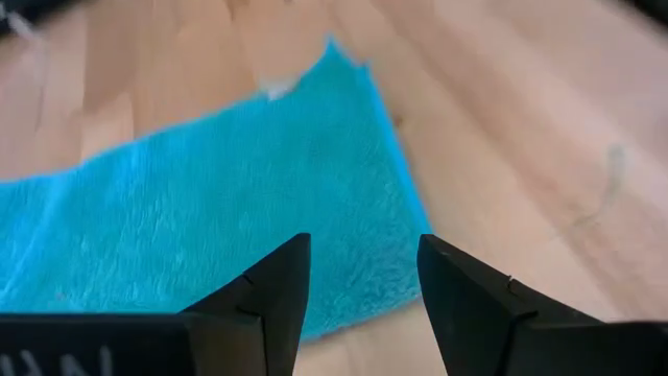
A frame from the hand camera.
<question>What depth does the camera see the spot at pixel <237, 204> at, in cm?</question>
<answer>Close to 18.1 centimeters.</answer>
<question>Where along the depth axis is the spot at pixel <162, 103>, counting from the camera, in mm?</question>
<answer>It's roughly 247 millimeters from the lens.</answer>
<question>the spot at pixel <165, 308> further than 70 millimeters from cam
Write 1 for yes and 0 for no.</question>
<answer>1</answer>
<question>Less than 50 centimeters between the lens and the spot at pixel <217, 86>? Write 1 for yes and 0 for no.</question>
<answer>1</answer>
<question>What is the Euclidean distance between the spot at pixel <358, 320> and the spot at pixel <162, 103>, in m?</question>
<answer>Somewhere around 0.211 meters.</answer>
